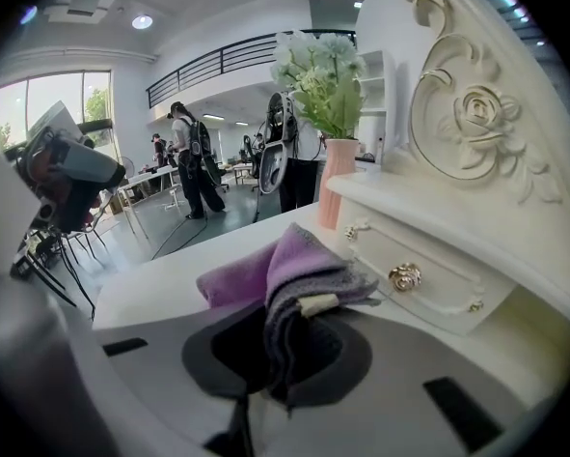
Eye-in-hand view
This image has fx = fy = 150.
<question>Give me the depth of the gold knob @ x=405, y=274.
A: 0.040 m B: 0.192 m C: 0.088 m</question>
<answer>C</answer>
<question>Pick the nearer of the spot at pixel x=325, y=262 and the tabletop @ x=155, y=286.
A: the tabletop @ x=155, y=286 B: the spot at pixel x=325, y=262</question>
<answer>B</answer>
<question>what is distance of the spot at pixel x=334, y=201 to the camera
A: 0.290 m B: 0.198 m</question>
<answer>B</answer>
<question>So how far away from us is the spot at pixel x=157, y=273 in this picture?
A: 0.242 m B: 0.142 m</question>
<answer>B</answer>
<question>depth of the spot at pixel x=387, y=250
A: 0.105 m B: 0.052 m</question>
<answer>A</answer>
